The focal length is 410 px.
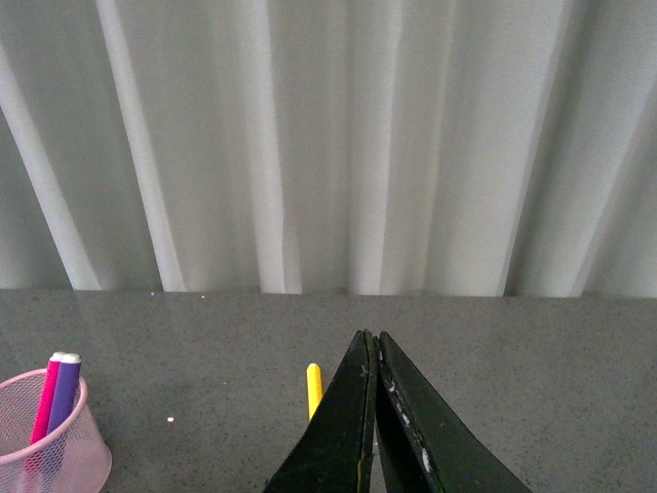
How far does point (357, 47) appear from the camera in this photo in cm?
48.9

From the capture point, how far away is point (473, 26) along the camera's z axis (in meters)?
0.471

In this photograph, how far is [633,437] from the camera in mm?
405

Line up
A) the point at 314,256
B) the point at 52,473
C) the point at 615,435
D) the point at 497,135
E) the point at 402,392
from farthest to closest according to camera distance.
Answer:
the point at 314,256 > the point at 497,135 > the point at 615,435 > the point at 52,473 > the point at 402,392

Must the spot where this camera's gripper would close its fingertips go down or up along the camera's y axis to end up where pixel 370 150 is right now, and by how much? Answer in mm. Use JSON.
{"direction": "up", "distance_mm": 154}

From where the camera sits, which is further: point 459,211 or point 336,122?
point 459,211

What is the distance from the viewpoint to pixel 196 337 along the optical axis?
1.785ft

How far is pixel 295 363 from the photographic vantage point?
501 mm

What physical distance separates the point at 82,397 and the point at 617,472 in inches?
18.75

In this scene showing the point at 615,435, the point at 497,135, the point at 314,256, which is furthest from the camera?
the point at 314,256

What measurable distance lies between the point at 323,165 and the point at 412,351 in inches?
10.90

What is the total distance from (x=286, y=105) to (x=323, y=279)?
289 mm

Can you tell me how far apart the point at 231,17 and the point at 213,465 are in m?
0.481

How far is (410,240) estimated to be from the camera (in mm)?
618

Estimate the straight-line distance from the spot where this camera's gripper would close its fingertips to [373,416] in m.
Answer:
0.029

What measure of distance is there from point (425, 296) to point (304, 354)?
0.224 m

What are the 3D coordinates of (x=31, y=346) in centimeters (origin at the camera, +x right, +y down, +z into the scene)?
(-38.8, 12.4, 52.8)

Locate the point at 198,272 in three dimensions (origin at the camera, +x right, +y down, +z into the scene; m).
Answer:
(-0.201, 0.033, 0.631)

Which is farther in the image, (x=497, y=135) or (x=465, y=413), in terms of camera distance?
(x=497, y=135)

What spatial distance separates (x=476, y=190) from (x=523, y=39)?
0.618 feet

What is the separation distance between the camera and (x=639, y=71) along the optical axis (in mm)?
468

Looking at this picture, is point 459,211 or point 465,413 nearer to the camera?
point 465,413

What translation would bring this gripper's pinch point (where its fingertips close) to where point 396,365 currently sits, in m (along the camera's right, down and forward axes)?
(0.006, 0.001, -0.017)

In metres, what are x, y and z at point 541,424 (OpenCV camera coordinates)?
(0.220, 0.179, 0.419)

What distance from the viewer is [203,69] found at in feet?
1.666

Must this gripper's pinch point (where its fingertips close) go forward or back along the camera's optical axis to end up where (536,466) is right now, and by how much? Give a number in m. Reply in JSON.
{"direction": "forward", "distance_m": 0.277}

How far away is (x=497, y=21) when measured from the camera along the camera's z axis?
1.499 ft
